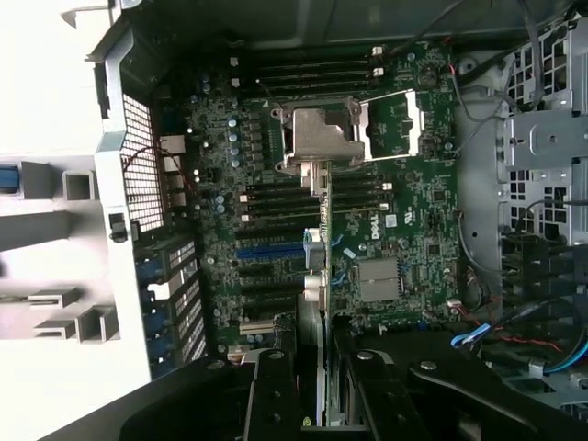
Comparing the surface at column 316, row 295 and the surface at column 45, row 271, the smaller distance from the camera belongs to the surface at column 316, row 295.
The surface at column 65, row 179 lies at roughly three hundred fifty-three millimetres from the camera.
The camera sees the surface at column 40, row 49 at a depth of three hundred eighty-one millimetres.
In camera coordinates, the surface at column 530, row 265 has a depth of three hundred twenty-five millimetres.
